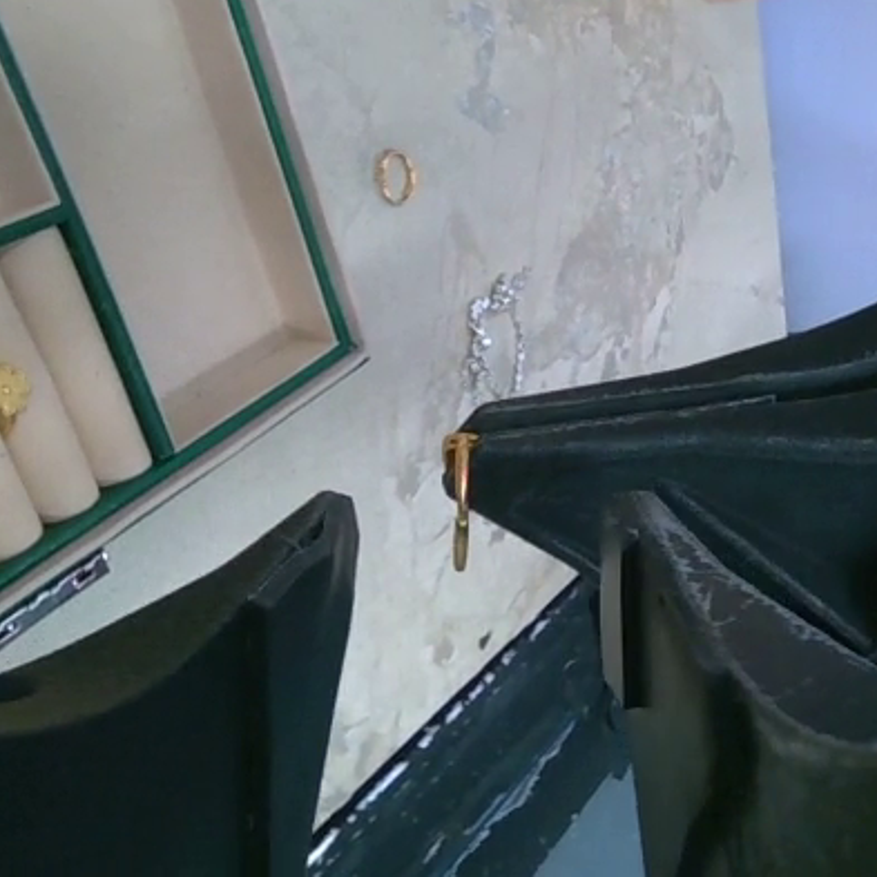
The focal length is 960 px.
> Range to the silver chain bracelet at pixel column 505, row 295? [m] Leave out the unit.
0.448
